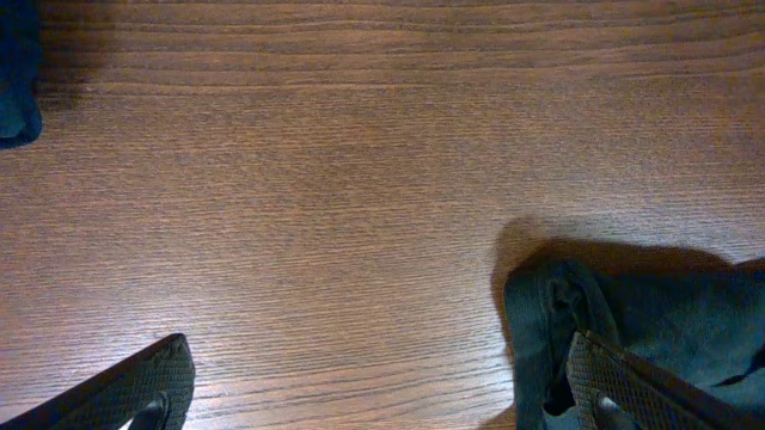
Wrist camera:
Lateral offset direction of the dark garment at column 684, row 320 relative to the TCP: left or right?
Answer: right
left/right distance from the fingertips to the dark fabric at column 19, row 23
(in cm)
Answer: 13.2 centimetres left
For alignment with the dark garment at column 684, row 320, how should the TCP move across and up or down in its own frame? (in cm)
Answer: 14.4 centimetres right / 5.4 centimetres down
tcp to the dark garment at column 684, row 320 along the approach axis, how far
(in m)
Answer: ~0.073 metres
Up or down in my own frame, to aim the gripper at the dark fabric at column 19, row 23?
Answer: up
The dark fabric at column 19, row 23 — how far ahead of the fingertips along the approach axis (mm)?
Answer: ~86 millimetres
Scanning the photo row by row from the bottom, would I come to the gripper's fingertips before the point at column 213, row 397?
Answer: no
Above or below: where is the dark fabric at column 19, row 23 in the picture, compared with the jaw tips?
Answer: above
